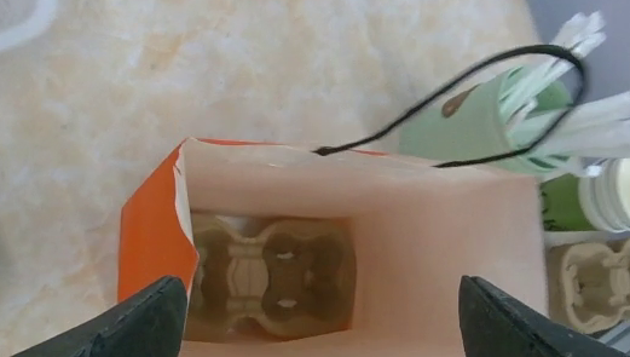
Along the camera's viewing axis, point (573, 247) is 61 centimeters out.
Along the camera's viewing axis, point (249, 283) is 47 centimeters out.
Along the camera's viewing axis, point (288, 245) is 50 centimeters out.
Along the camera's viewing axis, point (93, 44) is 49 centimeters out.
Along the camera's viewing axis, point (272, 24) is 58 centimeters out.
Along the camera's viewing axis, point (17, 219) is 43 centimeters out.
